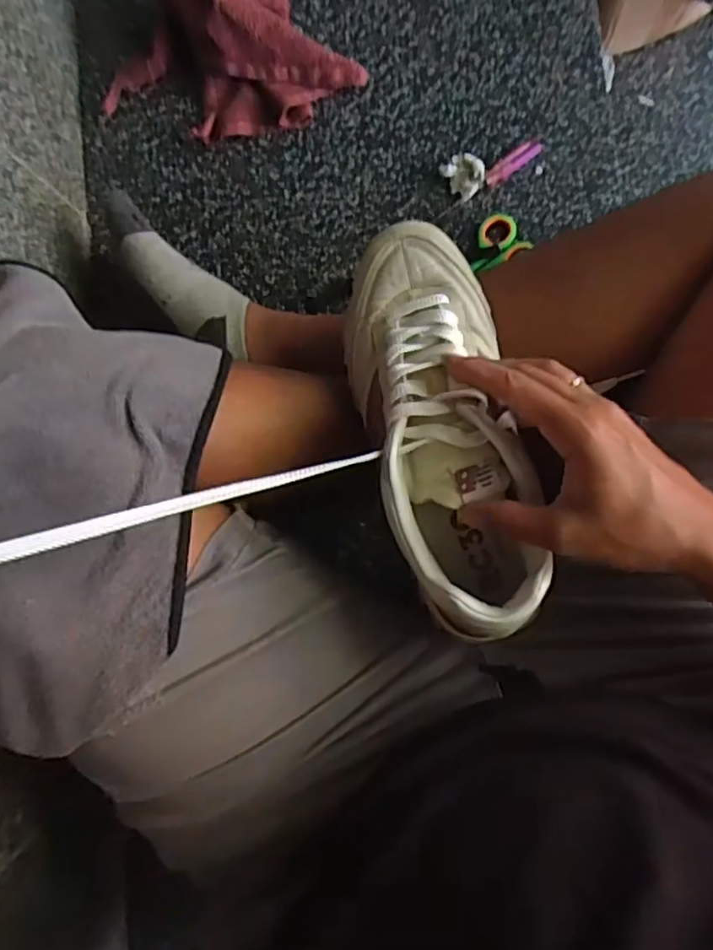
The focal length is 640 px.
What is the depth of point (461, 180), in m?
0.58
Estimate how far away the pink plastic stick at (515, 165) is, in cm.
59.1
